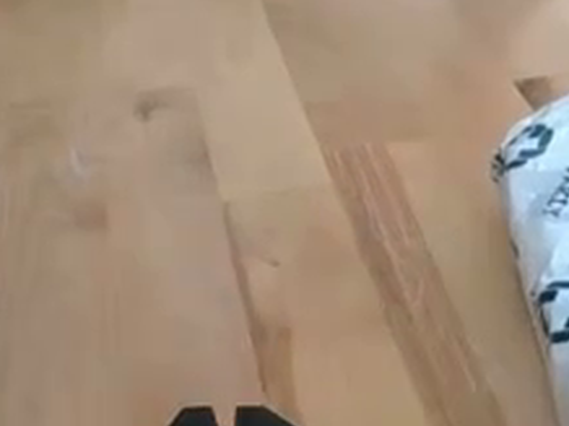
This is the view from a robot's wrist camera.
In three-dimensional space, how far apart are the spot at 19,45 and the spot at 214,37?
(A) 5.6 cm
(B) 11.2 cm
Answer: (B)
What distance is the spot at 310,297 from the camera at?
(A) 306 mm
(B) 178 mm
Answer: (A)
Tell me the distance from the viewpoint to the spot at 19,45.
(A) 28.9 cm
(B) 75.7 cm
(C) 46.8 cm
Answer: (C)
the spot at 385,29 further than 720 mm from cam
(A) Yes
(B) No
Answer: (B)
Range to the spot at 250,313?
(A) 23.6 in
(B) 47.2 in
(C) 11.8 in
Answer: (C)
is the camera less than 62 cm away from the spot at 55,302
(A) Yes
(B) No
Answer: (A)
